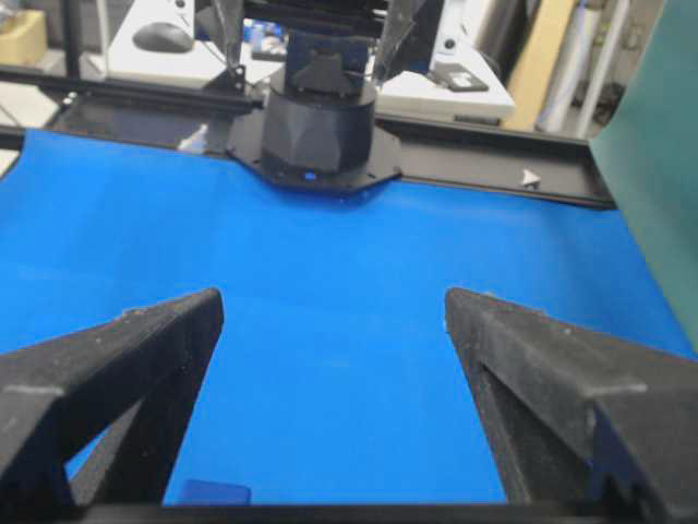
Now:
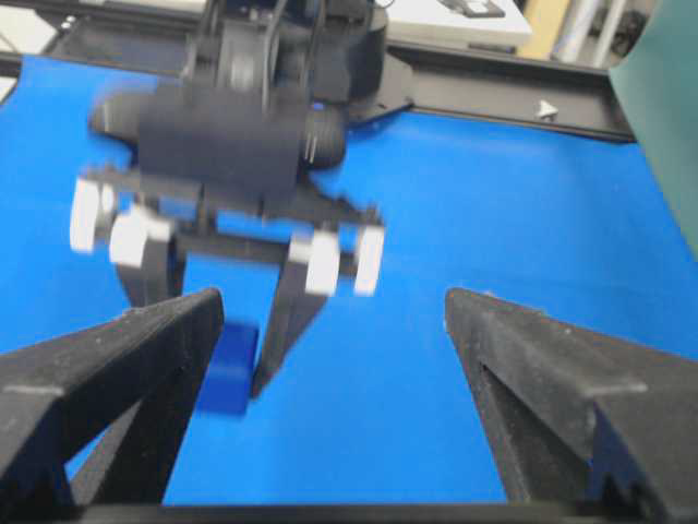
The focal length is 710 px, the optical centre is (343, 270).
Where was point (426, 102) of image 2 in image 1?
[414, 171]
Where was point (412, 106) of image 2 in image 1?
[401, 175]
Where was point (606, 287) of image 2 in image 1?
hidden
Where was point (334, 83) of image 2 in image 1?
[325, 154]
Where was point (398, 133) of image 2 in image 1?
[387, 201]
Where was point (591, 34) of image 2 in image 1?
[574, 105]
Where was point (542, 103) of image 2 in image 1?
[525, 172]
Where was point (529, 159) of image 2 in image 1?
[514, 225]
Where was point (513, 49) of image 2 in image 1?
[497, 121]
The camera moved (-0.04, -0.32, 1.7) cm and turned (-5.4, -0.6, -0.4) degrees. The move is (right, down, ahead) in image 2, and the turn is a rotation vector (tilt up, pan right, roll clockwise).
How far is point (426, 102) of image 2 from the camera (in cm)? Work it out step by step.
Match in image 1: (414, 171)
Lens distortion: small
With the camera's turn undone = (414, 171) rotated by (5.4, 0.6, 0.4) degrees = (424, 102)
Shift in x = 424 - 426 = -2 px, too small to triangulate
Estimated depth: about 80.5 cm
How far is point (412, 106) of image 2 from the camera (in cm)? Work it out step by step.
Match in image 1: (401, 175)
Lens distortion: small
With the camera's turn undone = (401, 175) rotated by (5.4, 0.6, 0.4) degrees = (410, 106)
Shift in x = 410 - 412 = -2 px, too small to triangulate
Estimated depth: about 78.0 cm
